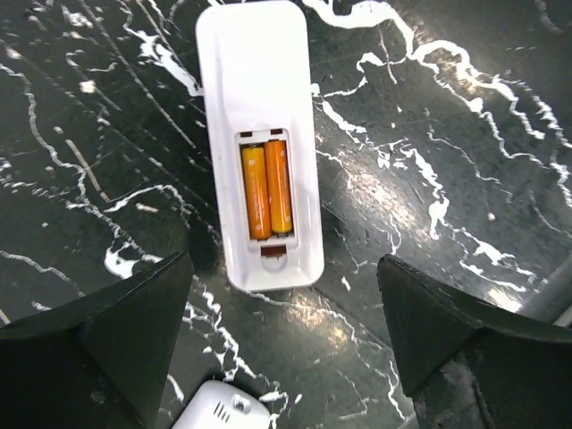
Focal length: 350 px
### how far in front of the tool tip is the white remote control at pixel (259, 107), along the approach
5.5 centimeters

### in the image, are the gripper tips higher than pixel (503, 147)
No

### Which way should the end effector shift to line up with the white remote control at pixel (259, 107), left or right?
Left

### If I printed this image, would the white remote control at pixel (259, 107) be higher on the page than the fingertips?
Yes

